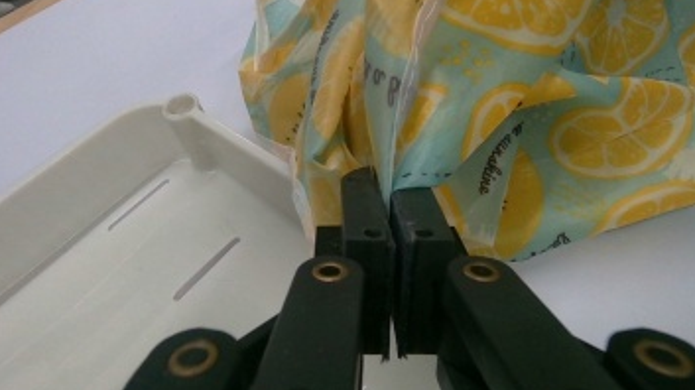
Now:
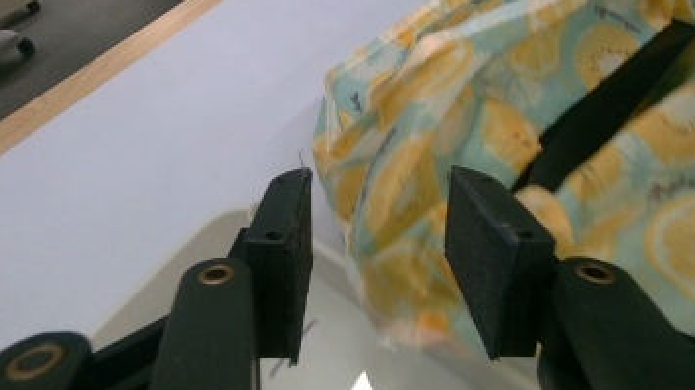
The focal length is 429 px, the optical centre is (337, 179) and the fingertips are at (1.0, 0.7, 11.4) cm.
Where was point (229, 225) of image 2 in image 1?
[144, 119]
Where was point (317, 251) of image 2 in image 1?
[225, 138]
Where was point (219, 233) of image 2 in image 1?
[135, 128]
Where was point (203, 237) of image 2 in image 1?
[116, 128]
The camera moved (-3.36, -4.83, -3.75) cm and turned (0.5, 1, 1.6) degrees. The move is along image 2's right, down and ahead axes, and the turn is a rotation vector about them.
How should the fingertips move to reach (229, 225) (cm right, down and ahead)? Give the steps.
In image 1: (144, 119)
Lens distortion: small
Corrected for the turn = (144, 119) rotated by (-0.5, -1, -1.6) degrees = (134, 128)
Parallax in y = 128 - 225 = -97 px
Pixels from centre = 128 - 179 = -51 px
Depth = (focal length · move down - pixels from centre · move ahead) / parallax = (429 · (-4.83) - (-51) · (-3.75)) / (-97) = (-2072.07 - 191.25) / (-97) = -2263.32 / (-97) = 23.3 cm
Right of the camera = (x - centre x) · depth / focal length = (229 - 337) · 23.3 / 429 = -5.9 cm
Down from the camera = (y - centre y) · depth / focal length = (225 - 179) · 23.3 / 429 = 2.5 cm
From the fingertips = (right, down, depth) - fingertips = (-5.9, 2.5, 23.3) - (1.0, 0.7, 11.4) = (-6.9, 1.8, 11.9) cm
Between the fingers? no
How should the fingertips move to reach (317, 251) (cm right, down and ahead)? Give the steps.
In image 1: (225, 138)
Lens distortion: small
Corrected for the turn = (225, 138) rotated by (-0.5, -1, -1.6) degrees = (216, 145)
Parallax in y = 145 - 251 = -106 px
Pixels from centre = 145 - 179 = -34 px
Depth = (focal length · move down - pixels from centre · move ahead) / parallax = (429 · (-4.83) - (-34) · (-3.75)) / (-106) = (-2072.07 - 127.5) / (-106) = -2199.57 / (-106) = 20.8 cm
Right of the camera = (x - centre x) · depth / focal length = (317 - 337) · 20.8 / 429 = -1.0 cm
Down from the camera = (y - centre y) · depth / focal length = (251 - 179) · 20.8 / 429 = 3.5 cm
From the fingertips = (right, down, depth) - fingertips = (-1.0, 3.5, 20.8) - (1.0, 0.7, 11.4) = (-2.0, 2.8, 9.4) cm
Between the fingers? no
